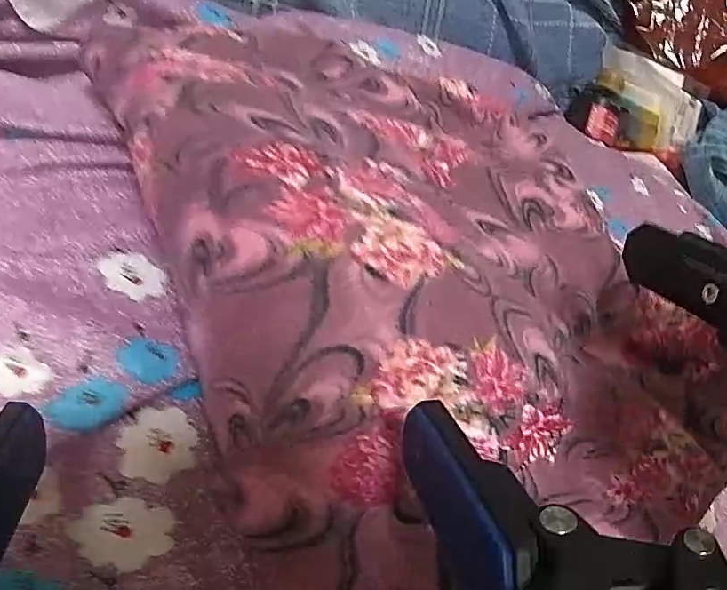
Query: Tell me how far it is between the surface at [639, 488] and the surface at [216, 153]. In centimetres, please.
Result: 17.3 cm
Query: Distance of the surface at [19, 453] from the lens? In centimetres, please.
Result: 8.6 cm
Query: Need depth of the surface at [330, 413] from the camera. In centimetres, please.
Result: 12.7 cm
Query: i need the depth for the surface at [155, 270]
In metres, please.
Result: 0.187 m
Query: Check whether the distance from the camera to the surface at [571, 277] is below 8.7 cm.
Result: No
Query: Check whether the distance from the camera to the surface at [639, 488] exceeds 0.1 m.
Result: Yes
